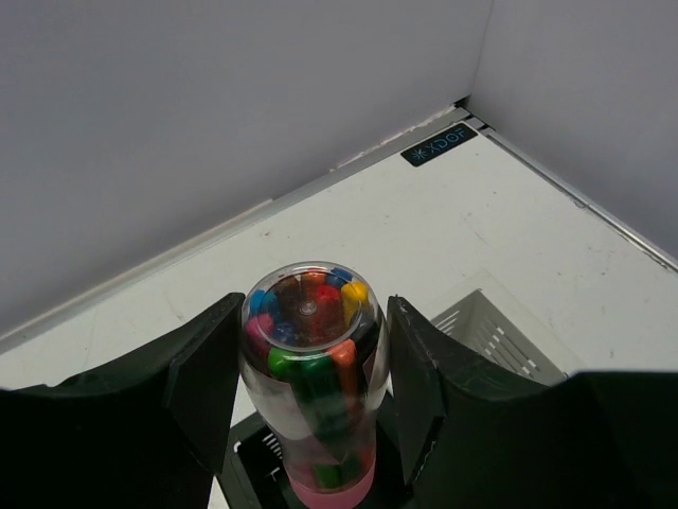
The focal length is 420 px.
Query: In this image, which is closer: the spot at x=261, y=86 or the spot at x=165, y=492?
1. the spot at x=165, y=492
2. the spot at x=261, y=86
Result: 1
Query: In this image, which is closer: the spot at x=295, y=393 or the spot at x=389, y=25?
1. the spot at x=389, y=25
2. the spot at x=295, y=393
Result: 2
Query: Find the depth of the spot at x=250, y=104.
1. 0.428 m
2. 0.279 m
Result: 1
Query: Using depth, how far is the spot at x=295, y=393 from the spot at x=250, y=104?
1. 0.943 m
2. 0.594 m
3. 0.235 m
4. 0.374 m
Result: 4
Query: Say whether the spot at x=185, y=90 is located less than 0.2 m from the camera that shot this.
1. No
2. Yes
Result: 1
